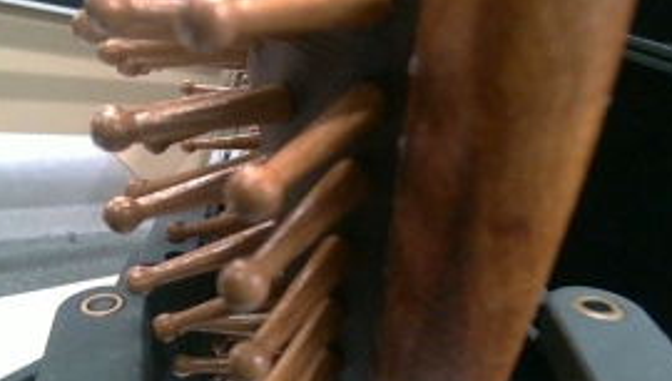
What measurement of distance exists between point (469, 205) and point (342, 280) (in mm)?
25

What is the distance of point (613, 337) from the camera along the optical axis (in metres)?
0.073

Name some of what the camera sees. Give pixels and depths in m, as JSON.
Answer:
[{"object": "brush", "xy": [476, 225], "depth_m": 0.054}]

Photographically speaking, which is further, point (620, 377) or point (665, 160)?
point (665, 160)

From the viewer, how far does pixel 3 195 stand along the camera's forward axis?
161.7cm

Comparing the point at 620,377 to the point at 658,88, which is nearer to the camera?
the point at 620,377

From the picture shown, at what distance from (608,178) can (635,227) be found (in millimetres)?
106

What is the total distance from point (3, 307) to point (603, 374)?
1.497 ft

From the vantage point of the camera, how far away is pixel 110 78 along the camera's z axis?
4.867 ft

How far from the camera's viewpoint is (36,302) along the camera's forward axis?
421 millimetres

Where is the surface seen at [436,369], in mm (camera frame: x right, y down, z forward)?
(11, 20, 63)

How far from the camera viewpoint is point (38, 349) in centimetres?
37.1

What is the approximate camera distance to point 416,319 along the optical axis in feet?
0.201

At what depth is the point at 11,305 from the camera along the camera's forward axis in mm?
406

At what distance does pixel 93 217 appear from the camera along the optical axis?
175.2 cm

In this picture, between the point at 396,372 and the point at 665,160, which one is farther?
the point at 665,160

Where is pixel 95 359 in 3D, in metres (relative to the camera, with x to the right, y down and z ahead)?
(-0.029, 0.021, 0.062)

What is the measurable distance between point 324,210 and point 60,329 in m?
0.039
